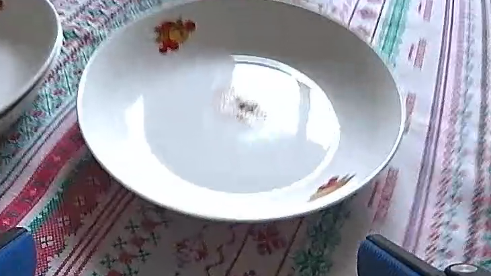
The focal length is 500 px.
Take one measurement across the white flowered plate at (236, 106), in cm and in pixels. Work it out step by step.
Real size ≈ 17.8 cm
Opposite edges: (78, 107), (403, 107)
Apparent size = 403 − 78 = 325 px
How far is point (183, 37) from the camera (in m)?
0.334
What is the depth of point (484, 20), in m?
0.383
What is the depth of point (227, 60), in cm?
33.6
